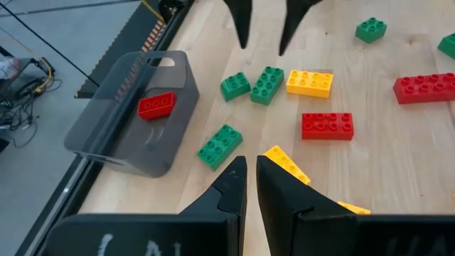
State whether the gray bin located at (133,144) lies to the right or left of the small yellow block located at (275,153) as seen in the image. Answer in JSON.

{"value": "left"}

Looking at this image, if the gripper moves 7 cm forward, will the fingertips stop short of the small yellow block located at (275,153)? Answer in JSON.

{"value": true}

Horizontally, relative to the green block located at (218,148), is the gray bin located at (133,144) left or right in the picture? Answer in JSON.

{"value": "left"}

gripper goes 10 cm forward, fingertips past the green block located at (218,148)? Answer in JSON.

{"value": false}

